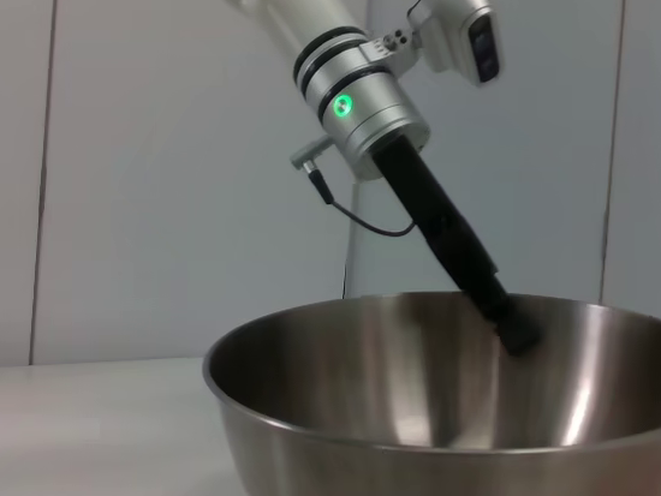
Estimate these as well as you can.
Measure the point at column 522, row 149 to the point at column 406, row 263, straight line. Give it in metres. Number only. 0.230
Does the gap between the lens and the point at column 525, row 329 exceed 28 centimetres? yes
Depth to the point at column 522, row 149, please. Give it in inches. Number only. 32.1
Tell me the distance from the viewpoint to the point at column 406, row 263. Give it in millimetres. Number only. 965
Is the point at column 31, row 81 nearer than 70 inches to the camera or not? yes
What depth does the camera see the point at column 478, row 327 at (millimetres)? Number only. 470
